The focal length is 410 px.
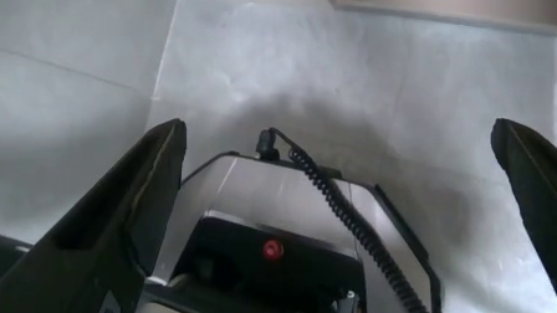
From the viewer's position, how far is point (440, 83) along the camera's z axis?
71.3cm

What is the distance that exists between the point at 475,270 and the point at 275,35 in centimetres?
59.0

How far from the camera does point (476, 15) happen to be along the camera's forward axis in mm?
574

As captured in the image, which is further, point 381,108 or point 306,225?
point 381,108

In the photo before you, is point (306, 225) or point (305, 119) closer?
point (306, 225)

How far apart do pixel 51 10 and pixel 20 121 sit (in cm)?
19.4

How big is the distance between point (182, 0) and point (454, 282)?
824mm

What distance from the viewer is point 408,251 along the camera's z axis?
50.8cm

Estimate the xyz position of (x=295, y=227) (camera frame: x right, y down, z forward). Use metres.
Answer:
(0.024, 0.097, 0.562)

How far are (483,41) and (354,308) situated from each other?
1.647ft

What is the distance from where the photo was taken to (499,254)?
0.663m

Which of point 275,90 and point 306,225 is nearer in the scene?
point 306,225

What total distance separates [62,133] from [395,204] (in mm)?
633

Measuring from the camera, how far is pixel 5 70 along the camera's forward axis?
26.47 inches

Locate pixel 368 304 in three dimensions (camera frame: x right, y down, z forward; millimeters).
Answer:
(115, 188, 518)

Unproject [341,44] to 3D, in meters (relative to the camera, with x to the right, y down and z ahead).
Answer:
(0.124, -0.222, 0.792)

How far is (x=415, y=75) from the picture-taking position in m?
0.731

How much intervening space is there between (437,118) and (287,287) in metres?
0.395

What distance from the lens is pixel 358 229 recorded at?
0.518m

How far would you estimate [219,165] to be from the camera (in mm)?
616

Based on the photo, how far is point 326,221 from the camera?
0.542m
